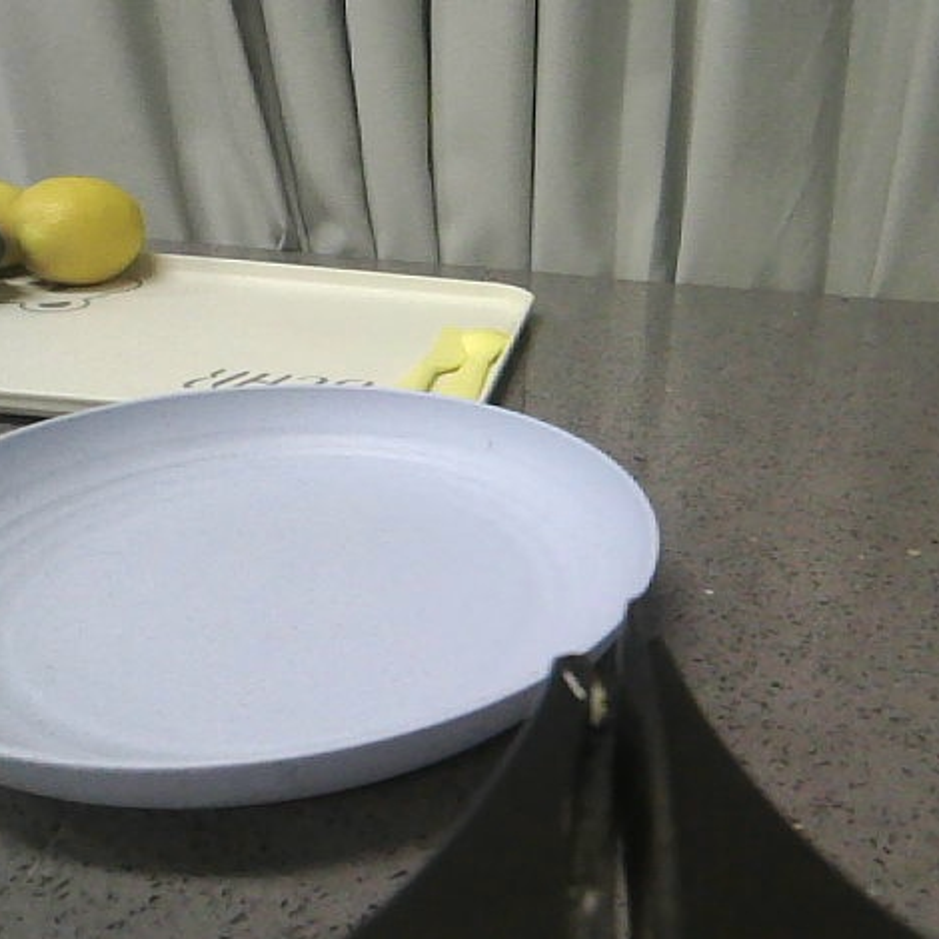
Prompt: Which direction and how far sideways to align the fingertips with the plate located at 238,598? A rough figure will do.
Response: Roughly 11 cm left.

Prompt: The plate located at 238,598 — how far ahead of the fingertips along the approach axis? A rough figure will do.
Response: Roughly 17 cm.

